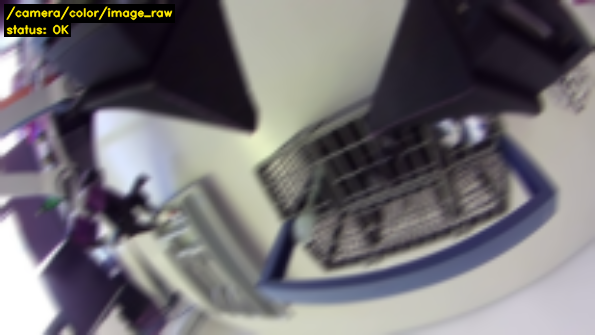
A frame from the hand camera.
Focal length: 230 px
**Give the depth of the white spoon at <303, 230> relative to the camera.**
roughly 0.201 m

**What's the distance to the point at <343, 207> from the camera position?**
roughly 0.201 m

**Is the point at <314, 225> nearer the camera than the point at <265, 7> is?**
yes

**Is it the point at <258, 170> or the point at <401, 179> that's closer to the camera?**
the point at <401, 179>

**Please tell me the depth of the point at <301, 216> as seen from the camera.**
roughly 0.212 m

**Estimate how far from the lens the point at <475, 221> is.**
roughly 0.167 m

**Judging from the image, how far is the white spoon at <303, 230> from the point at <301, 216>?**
roughly 0.016 m

